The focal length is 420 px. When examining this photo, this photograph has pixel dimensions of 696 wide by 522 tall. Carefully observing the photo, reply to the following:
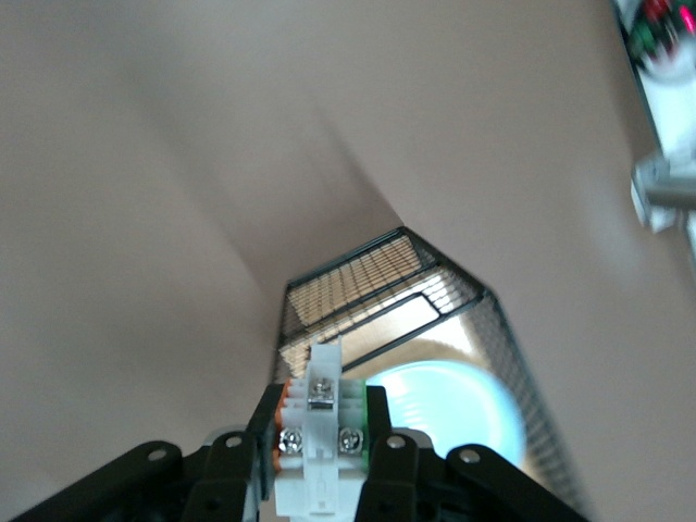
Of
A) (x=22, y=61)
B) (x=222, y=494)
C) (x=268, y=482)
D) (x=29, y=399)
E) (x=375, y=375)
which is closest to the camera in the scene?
(x=222, y=494)

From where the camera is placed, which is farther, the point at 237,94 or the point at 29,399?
the point at 29,399

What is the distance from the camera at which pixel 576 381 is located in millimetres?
566

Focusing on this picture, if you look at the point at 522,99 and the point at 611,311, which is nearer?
the point at 522,99

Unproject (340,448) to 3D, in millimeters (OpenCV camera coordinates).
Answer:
(-3, 57, 131)

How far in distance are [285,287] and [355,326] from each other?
206mm

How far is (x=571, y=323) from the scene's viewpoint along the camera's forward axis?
1.784 feet

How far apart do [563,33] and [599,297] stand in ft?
1.045

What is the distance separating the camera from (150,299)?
19.27 inches

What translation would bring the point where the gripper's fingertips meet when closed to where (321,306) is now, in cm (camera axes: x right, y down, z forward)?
(-1.8, -2.5, 22.6)

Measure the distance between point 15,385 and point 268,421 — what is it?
0.534m

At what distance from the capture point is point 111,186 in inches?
17.97

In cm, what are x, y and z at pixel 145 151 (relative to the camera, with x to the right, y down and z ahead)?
(-22.2, -12.3, 45.1)

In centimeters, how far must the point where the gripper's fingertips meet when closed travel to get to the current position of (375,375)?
18.4

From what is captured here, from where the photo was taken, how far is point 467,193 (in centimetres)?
49.1

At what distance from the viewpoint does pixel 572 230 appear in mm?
513

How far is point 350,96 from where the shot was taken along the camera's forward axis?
1.493 feet

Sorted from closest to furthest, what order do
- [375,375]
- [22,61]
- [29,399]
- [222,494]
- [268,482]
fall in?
[222,494]
[268,482]
[375,375]
[22,61]
[29,399]

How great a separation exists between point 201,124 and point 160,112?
4.4 cm

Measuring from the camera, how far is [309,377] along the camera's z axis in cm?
13.9

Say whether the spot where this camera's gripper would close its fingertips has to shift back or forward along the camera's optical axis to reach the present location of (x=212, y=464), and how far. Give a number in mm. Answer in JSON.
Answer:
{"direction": "back", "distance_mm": 58}

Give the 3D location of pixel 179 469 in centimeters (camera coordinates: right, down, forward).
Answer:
(-4.5, 5.4, 11.1)

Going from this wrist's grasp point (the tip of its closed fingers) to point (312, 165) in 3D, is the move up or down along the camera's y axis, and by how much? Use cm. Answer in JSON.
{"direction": "up", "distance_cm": 17.3}

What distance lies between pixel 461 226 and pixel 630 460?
0.440m

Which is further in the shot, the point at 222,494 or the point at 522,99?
the point at 522,99

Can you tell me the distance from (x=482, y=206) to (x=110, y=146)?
41.9cm

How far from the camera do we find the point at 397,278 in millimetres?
358
